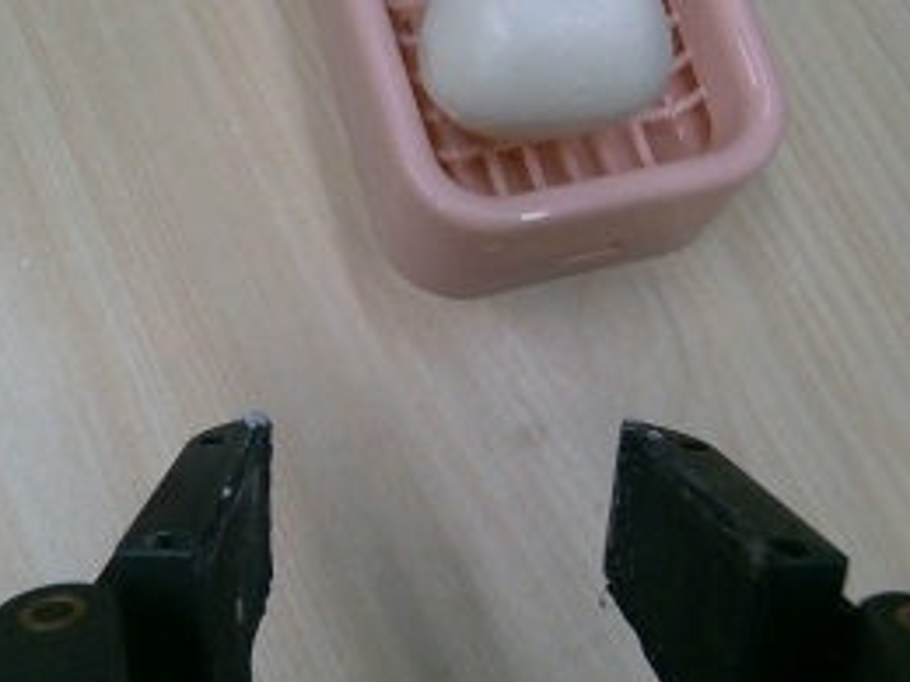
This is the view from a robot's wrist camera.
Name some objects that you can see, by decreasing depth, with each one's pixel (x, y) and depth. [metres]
pink soap dish: [460, 215], 0.148 m
white soap bar: [498, 68], 0.144 m

